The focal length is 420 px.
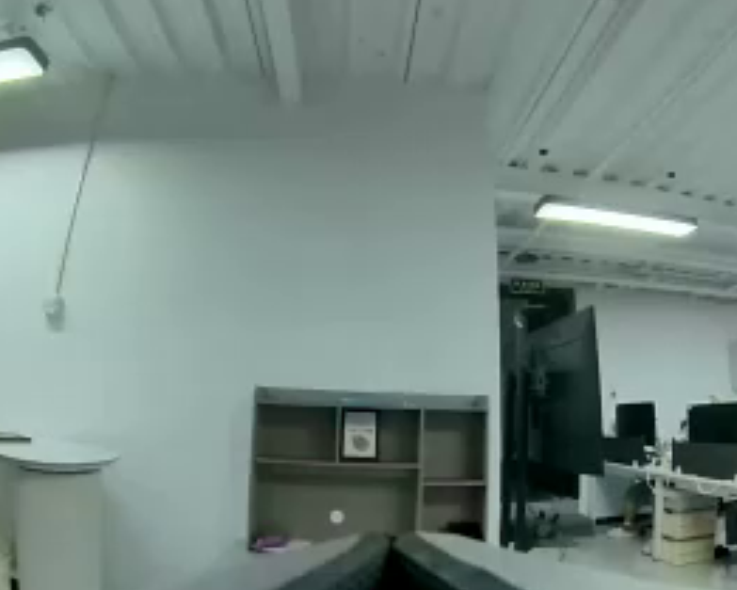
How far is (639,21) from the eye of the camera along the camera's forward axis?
1.586m

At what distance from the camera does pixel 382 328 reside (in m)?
1.746

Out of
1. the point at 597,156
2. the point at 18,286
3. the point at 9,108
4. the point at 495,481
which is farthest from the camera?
the point at 597,156

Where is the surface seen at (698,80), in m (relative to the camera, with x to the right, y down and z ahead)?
(1.747, -1.192, 1.828)

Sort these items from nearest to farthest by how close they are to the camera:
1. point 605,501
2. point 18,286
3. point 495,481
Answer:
point 495,481
point 18,286
point 605,501

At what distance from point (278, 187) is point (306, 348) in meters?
0.739

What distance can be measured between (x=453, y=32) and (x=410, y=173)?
707 mm

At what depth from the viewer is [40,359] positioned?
5.379 ft

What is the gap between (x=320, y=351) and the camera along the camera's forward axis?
1.710m

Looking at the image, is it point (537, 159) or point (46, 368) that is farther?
point (537, 159)

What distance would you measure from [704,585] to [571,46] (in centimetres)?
355.2

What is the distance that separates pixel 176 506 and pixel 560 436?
1.701 meters

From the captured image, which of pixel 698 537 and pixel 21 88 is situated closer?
pixel 21 88

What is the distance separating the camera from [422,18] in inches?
69.45

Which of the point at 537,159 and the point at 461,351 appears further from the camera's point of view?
the point at 537,159

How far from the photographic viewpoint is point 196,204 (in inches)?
72.86

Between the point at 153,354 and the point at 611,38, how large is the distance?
2.507 metres

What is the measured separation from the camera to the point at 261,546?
1361 mm

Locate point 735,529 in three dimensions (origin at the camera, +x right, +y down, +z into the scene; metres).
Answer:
(2.960, 1.836, 2.459)

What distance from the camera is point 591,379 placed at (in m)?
1.628

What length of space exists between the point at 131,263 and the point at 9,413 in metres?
0.897

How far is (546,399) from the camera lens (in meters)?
1.954

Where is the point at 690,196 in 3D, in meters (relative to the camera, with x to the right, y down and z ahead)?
(2.591, -0.850, 2.938)
